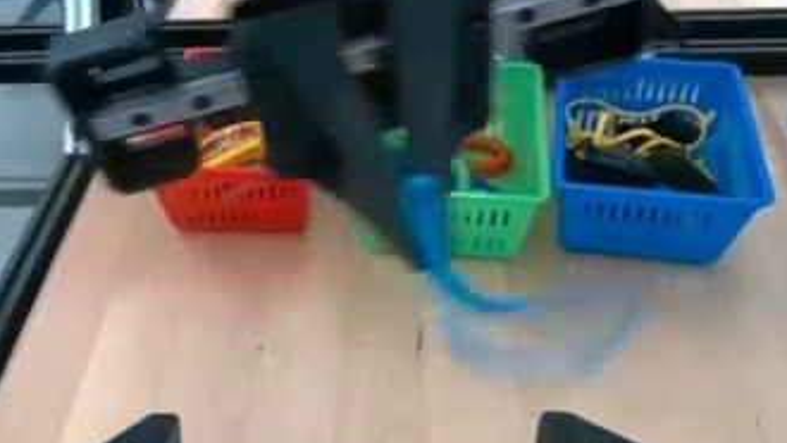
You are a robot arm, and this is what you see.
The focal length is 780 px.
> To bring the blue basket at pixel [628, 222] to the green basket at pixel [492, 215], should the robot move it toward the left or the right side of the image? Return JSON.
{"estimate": "left"}
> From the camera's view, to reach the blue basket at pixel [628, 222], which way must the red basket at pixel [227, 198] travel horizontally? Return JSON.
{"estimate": "right"}
